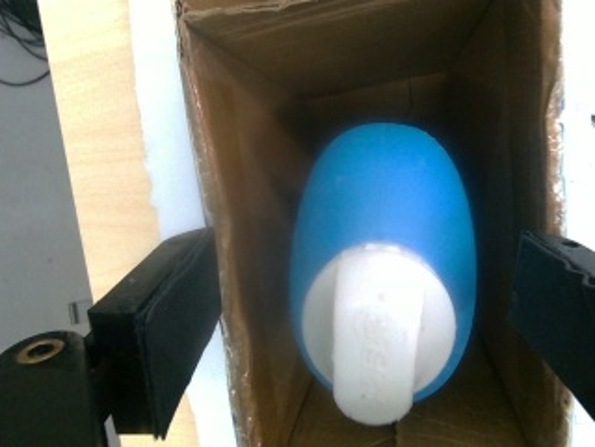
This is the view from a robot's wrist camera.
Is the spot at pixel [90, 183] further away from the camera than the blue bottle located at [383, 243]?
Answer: yes
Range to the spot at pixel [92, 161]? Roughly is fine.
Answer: 34 cm from the camera.
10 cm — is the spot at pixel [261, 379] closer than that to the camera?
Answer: no
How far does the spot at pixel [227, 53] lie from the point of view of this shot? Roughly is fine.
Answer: Around 14 cm.
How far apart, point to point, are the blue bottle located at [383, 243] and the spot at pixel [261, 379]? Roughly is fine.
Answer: Just about 8 cm.
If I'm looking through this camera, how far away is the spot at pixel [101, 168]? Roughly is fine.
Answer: 34 cm.
